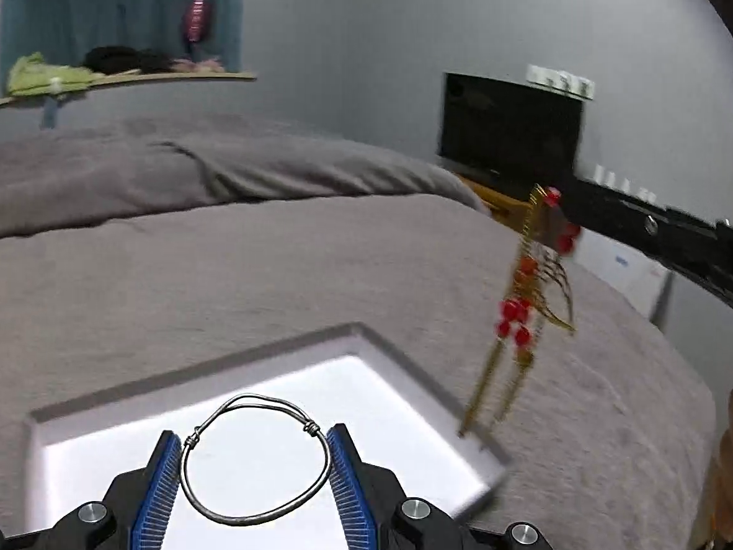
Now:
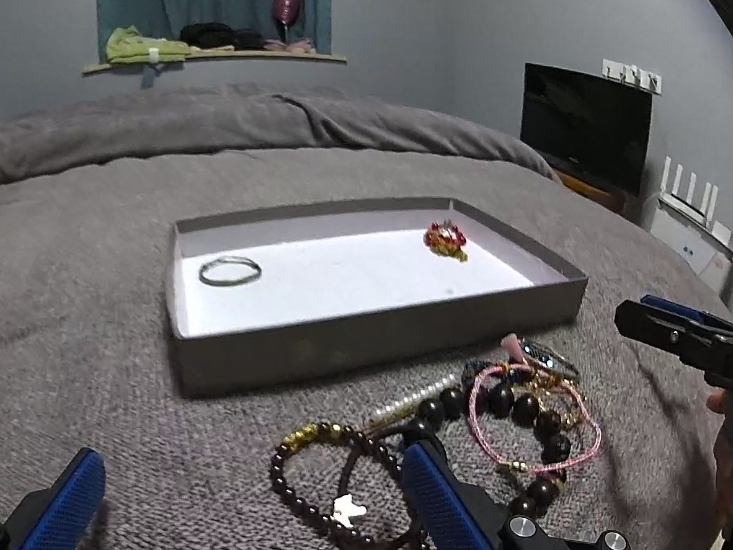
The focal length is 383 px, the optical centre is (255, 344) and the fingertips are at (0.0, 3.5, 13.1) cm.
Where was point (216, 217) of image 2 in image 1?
[77, 400]
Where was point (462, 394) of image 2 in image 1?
out of view
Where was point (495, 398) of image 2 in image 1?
out of view
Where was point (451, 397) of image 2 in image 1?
out of view
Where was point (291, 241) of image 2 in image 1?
[165, 411]
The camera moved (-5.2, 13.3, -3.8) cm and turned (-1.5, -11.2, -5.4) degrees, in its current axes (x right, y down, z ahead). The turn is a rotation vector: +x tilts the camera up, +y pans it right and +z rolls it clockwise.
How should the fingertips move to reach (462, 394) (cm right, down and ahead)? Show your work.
Same point in image 1: out of view, so can't triangulate
Estimated depth ≈ 16.2 cm
Right of the camera ≈ 9.9 cm
Down from the camera ≈ 2.4 cm
Offset = (right, down, depth) - fingertips = (9.9, 2.4, 16.2) - (0.0, 3.5, 13.1) = (9.9, -1.1, 3.1) cm
Would closing now pinch that exact spot? no
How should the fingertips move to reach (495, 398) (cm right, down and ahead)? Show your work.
Same point in image 1: out of view, so can't triangulate
Estimated depth ≈ 15.8 cm
Right of the camera ≈ 11.6 cm
Down from the camera ≈ 2.6 cm
Offset = (right, down, depth) - fingertips = (11.6, 2.6, 15.8) - (0.0, 3.5, 13.1) = (11.6, -0.9, 2.7) cm
Would closing now pinch that exact spot? no
